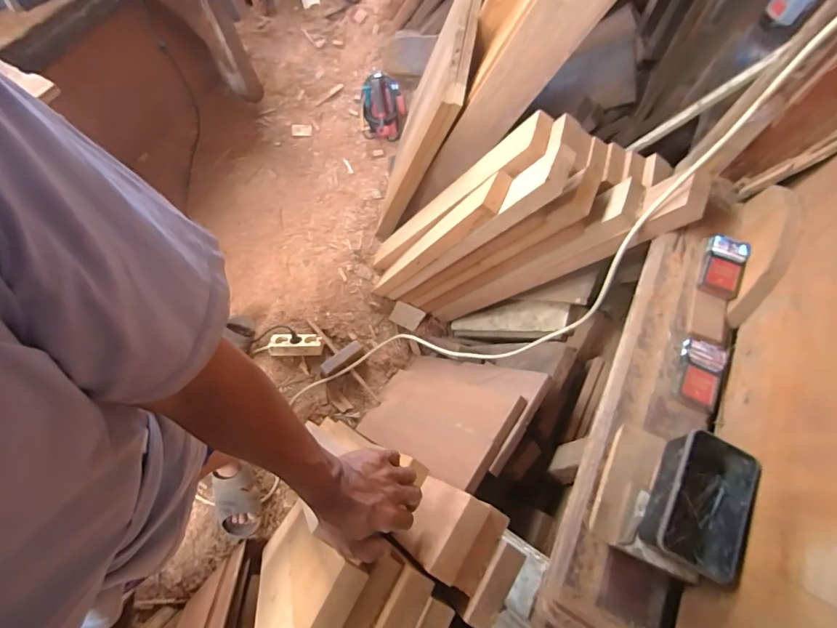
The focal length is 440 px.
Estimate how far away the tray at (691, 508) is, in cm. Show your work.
Opposite edges: (724, 440), (681, 565)
Actual span ≈ 15.0 cm
Apparent span = √((724 - 681)² + (565 - 440)²) = 132 px
Depth = focal length · actual span / apparent span = 440 · 15.0 / 132 = 50.0 cm
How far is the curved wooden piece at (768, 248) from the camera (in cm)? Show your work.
Opposite edges: (774, 185), (738, 328)
Actual span ≈ 21.8 cm
Apparent span = √((774 - 738)² + (328 - 185)²) = 147 px
Depth = focal length · actual span / apparent span = 440 · 21.8 / 147 = 65.3 cm
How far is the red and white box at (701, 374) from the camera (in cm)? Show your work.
Opposite edges: (704, 339), (704, 409)
Actual span ≈ 9.7 cm
Apparent span = 409 - 339 = 70 px
Depth = focal length · actual span / apparent span = 440 · 9.7 / 70 = 61.0 cm
